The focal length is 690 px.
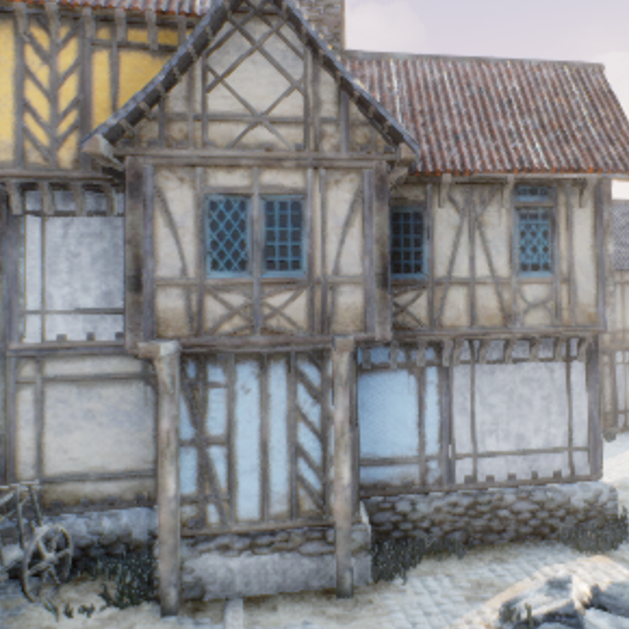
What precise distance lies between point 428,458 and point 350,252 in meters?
4.45

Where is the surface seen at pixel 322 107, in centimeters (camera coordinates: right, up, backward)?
(19, 346, -1158)

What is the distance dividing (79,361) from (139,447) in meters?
1.93

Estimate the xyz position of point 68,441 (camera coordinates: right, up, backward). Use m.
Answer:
(-4.27, -2.25, -13.81)

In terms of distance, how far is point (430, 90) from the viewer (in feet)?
45.7

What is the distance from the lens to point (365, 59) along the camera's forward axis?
14.7 m

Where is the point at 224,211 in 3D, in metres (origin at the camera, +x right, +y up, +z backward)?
(-1.35, 1.68, -11.57)

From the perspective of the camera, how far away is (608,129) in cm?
1323

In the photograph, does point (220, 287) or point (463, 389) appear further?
point (463, 389)

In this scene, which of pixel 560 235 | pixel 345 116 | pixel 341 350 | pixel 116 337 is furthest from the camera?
pixel 116 337

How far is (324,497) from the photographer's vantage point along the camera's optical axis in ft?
38.6

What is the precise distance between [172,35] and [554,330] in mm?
8988

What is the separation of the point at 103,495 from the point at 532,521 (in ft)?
26.3

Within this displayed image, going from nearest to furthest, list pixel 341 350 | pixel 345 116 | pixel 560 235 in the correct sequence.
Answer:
pixel 341 350 → pixel 345 116 → pixel 560 235

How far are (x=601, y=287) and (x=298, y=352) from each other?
593 centimetres

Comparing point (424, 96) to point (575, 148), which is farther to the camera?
point (424, 96)

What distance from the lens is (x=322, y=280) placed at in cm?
1152

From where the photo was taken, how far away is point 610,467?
18.4 meters

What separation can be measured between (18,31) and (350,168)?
6379 mm

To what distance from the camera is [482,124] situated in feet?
43.4

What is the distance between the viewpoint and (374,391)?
43.7 feet

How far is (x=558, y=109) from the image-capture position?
1359cm

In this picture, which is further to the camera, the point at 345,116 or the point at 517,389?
the point at 517,389
